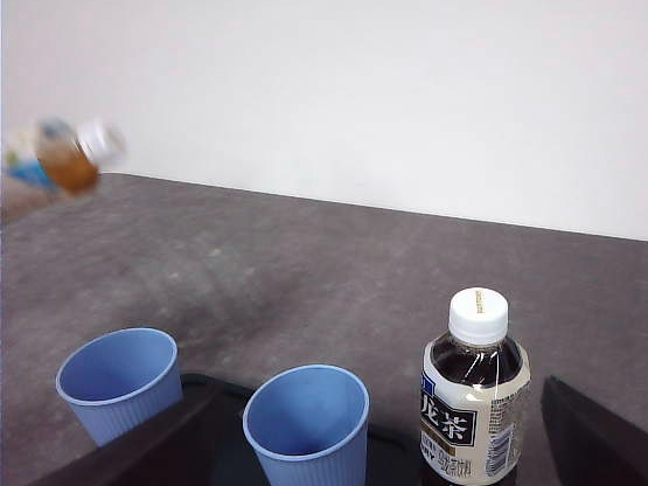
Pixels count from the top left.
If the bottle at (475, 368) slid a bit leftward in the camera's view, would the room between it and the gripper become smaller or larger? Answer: smaller
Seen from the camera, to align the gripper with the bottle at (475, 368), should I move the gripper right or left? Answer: right
